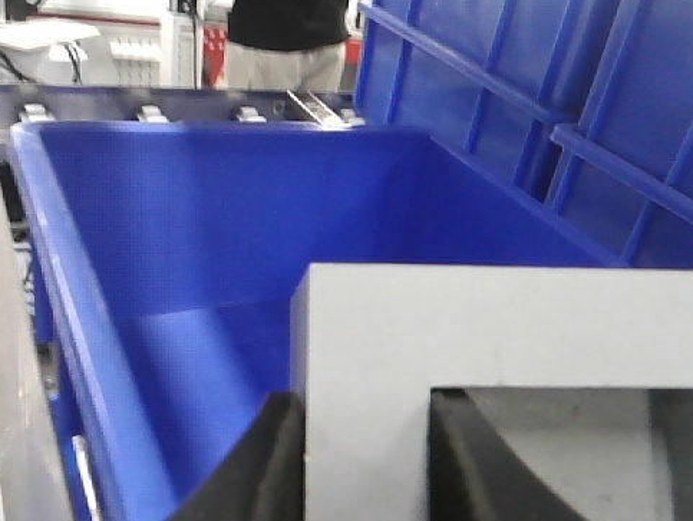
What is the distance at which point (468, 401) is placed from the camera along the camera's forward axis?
0.343ft

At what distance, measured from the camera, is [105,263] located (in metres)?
0.548

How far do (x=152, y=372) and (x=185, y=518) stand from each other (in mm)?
475

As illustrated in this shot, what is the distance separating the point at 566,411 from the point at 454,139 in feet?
2.707

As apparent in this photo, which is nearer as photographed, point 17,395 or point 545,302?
point 545,302

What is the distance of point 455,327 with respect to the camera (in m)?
0.108

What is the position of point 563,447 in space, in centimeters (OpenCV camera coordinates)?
(3.6, 3.1, 11.9)

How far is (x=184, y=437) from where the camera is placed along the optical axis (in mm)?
488

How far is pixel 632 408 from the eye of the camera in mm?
119

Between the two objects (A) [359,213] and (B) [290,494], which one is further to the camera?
(A) [359,213]

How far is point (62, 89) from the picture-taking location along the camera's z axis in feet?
3.158

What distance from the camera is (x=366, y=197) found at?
63.6 centimetres

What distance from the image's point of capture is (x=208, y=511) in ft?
0.268

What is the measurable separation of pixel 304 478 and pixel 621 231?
0.634 metres

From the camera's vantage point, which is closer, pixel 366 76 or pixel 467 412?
pixel 467 412

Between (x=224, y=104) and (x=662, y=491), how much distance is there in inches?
39.52

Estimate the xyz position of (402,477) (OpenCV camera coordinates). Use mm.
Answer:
(8, 31, 102)

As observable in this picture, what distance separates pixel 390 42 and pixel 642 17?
43.7 centimetres

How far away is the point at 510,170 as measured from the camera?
2.727ft

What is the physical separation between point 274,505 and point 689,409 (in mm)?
69

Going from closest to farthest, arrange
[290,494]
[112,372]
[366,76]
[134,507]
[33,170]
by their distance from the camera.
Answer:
[290,494] < [134,507] < [112,372] < [33,170] < [366,76]

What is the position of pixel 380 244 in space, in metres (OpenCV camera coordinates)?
(0.032, -0.015, 0.672)

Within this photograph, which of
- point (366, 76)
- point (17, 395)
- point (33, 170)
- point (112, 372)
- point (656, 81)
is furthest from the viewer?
point (366, 76)
